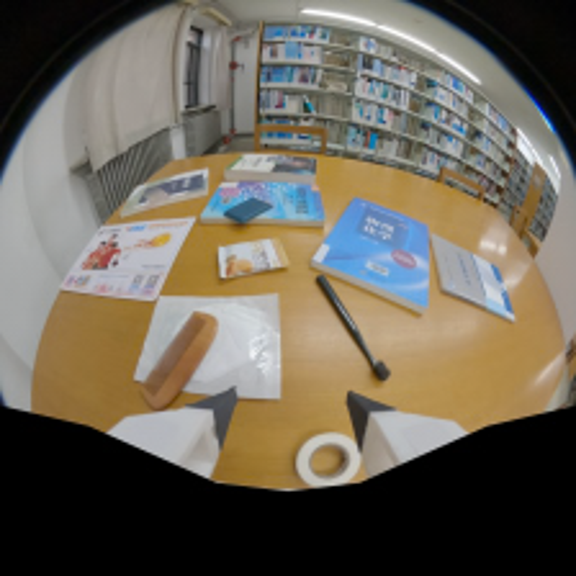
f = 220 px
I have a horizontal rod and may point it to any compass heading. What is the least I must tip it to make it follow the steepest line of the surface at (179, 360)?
2 degrees
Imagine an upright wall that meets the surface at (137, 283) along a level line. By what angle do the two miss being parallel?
90 degrees
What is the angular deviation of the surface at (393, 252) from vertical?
89 degrees
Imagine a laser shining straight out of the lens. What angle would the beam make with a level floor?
50 degrees
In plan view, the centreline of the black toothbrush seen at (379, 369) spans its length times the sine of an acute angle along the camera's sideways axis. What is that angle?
26 degrees
